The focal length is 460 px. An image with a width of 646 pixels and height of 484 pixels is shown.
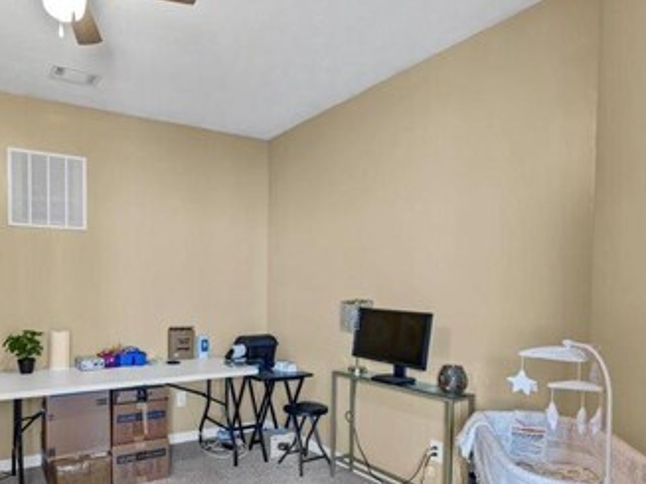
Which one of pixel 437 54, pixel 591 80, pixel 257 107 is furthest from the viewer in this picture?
pixel 257 107

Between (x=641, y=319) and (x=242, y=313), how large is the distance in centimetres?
304

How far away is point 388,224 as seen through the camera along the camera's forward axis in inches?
132

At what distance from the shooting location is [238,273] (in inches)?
166

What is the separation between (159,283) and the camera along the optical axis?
148 inches

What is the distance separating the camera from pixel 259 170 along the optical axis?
4.47 meters

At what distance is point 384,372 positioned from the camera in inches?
129

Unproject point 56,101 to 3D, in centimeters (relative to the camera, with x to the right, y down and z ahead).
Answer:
(-206, -106, 335)

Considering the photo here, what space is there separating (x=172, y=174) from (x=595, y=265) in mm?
3088

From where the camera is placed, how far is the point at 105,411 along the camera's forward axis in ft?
9.32

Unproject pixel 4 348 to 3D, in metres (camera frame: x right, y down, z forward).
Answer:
(-2.33, 0.77, 2.94)

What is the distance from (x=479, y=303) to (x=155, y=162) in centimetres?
274

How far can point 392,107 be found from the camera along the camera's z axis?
11.1 feet

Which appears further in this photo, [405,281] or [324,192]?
[324,192]

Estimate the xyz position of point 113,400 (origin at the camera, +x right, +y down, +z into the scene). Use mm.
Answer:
(-1462, 1095, 2878)

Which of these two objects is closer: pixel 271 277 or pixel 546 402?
pixel 546 402

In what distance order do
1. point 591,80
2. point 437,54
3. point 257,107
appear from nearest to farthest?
point 591,80 → point 437,54 → point 257,107

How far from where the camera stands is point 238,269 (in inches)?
166

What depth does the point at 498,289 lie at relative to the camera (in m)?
2.71

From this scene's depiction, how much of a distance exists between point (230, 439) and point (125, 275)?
169 cm

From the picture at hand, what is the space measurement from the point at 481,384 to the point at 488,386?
0.05m

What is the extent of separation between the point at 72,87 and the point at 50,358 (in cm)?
196

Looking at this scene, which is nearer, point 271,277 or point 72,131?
point 72,131
